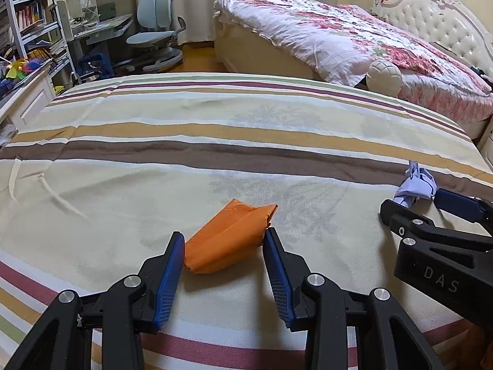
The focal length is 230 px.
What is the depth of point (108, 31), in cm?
135.7
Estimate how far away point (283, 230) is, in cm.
13.8
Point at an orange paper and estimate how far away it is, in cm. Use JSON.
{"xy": [233, 235], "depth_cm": 11.3}
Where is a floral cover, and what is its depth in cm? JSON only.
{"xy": [339, 41], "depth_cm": 49.0}
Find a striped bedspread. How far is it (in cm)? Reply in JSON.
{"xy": [125, 163], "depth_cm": 18.5}
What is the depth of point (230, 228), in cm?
11.8
